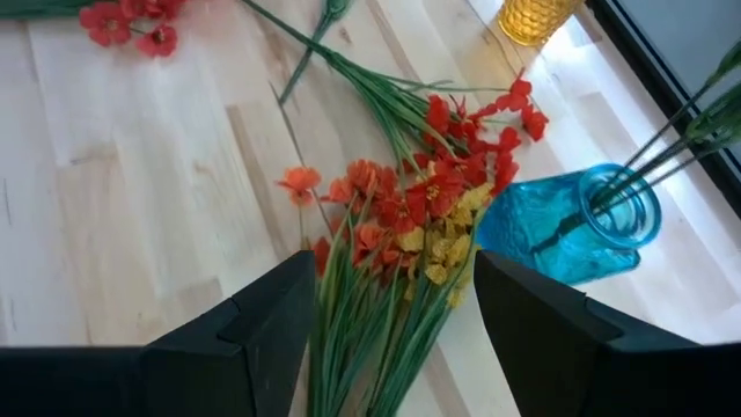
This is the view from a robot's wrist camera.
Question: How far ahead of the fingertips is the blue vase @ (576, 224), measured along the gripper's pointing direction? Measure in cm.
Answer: about 9.2 cm

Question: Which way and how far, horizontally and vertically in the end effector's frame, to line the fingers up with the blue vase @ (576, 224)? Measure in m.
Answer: 0.102 m right, 0.026 m down

